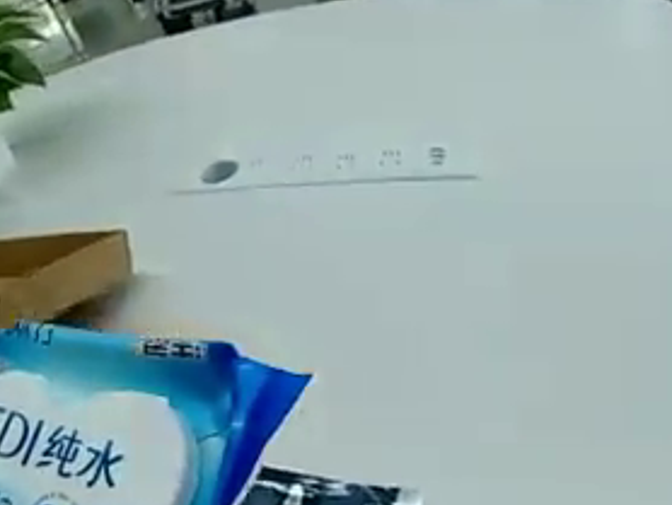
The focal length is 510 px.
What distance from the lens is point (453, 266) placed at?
1.134ft

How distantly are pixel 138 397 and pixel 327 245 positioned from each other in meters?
0.26

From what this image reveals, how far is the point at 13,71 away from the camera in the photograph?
2.029 feet

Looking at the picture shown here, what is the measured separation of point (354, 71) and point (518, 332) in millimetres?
430

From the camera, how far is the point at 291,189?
450mm

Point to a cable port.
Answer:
(221, 170)

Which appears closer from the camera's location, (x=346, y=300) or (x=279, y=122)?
(x=346, y=300)

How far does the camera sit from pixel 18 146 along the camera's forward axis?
2.484 ft

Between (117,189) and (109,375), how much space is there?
43.5 centimetres

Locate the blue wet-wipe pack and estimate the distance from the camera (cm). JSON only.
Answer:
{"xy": [83, 474], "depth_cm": 12.0}

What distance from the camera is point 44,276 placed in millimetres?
284

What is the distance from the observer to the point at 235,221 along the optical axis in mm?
432

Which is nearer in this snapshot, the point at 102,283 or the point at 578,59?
the point at 102,283

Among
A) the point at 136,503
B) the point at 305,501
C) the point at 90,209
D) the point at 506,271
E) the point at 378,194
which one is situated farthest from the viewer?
the point at 90,209

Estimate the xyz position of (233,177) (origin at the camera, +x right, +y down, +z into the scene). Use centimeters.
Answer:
(-9.8, -7.4, 48.8)

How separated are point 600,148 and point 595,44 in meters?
0.28

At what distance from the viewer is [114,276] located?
36.6cm

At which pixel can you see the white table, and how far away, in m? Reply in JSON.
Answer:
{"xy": [574, 353], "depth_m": 0.277}

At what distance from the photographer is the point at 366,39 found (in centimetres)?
70.3

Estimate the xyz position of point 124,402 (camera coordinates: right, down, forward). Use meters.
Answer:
(-0.060, 0.043, 0.134)
